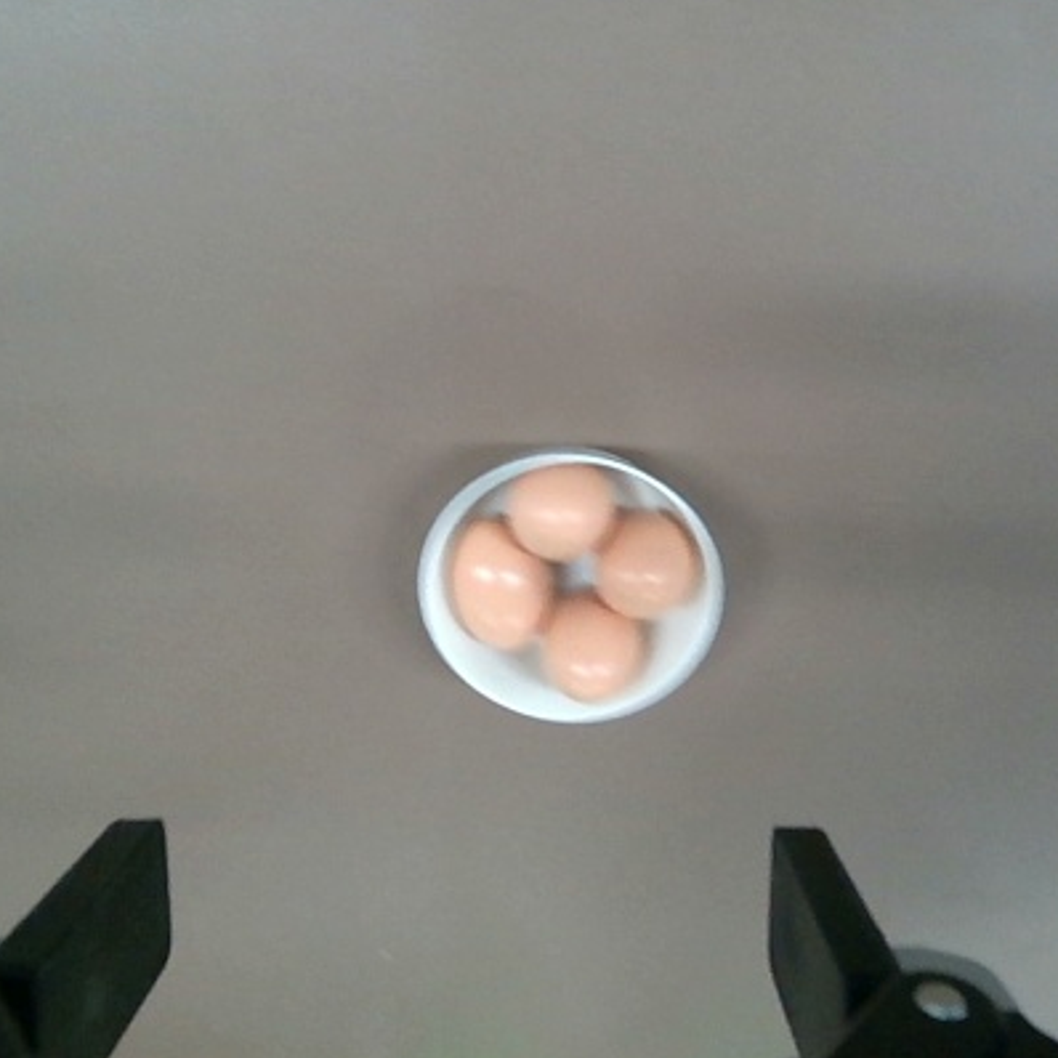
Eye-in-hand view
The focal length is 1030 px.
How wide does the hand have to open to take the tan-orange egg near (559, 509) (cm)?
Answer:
I'd estimate 4.1 centimetres.
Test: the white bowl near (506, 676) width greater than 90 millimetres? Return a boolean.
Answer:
True
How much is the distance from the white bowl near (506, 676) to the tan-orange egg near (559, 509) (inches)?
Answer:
roughly 3.5 inches
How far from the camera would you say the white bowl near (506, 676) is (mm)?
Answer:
Approximately 442 millimetres.
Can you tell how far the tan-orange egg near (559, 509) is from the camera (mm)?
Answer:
It's 394 millimetres away.
